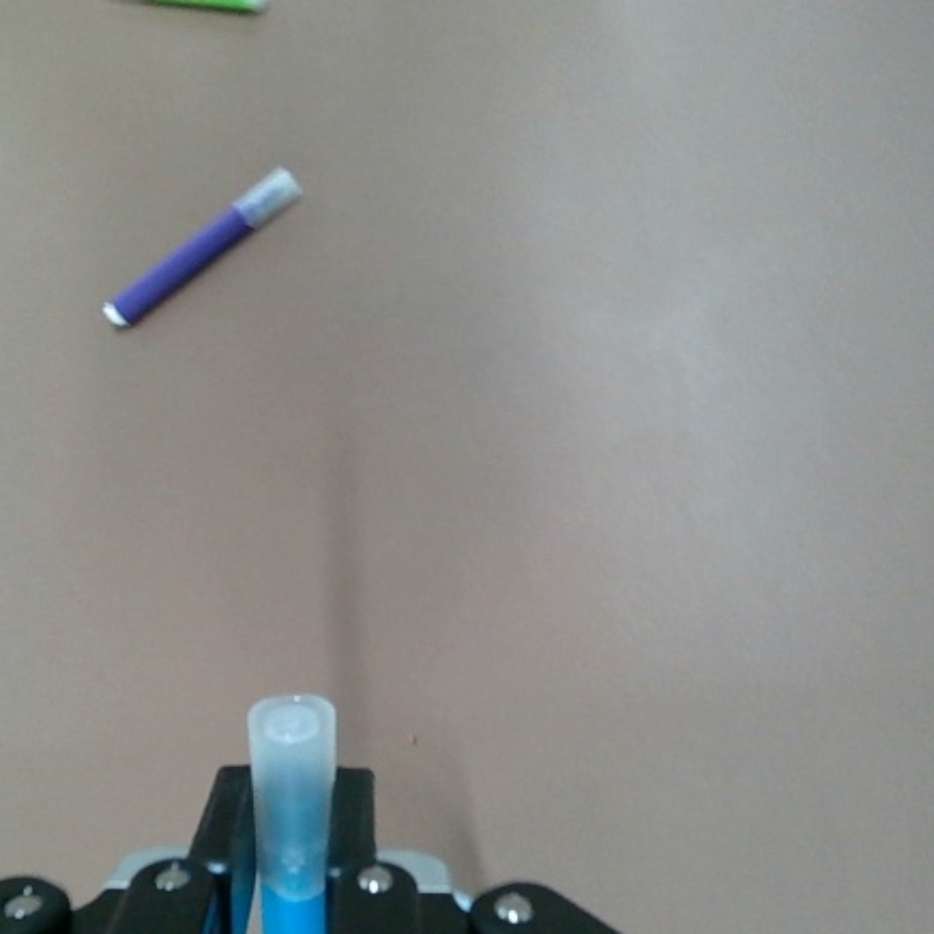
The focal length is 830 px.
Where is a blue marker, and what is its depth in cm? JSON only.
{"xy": [275, 192], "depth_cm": 47.1}
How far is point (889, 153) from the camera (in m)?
0.374
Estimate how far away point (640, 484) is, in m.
0.371
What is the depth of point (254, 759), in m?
0.147
